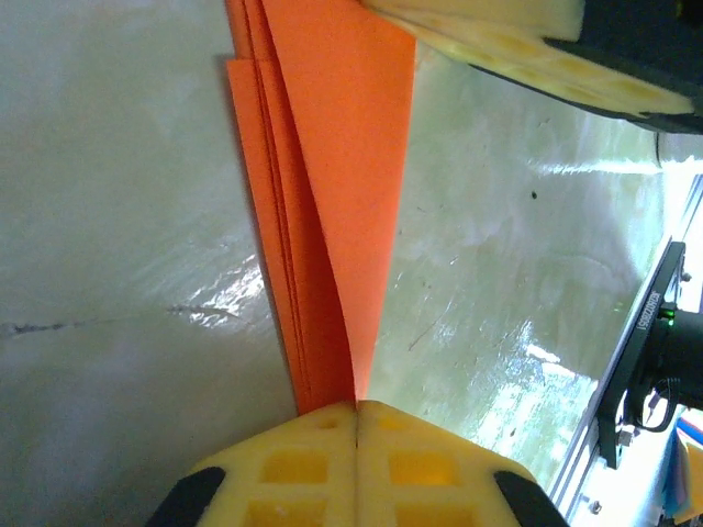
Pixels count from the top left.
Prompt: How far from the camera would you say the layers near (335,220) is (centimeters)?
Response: 8.2 centimeters.

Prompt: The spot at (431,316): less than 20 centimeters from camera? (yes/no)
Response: Yes.

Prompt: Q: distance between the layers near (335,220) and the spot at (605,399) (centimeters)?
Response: 27.4 centimeters.

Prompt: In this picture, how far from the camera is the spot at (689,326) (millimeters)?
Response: 305 millimeters.

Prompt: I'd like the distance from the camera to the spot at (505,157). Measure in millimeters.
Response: 131 millimeters.

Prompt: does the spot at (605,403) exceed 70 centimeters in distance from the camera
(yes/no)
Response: No.

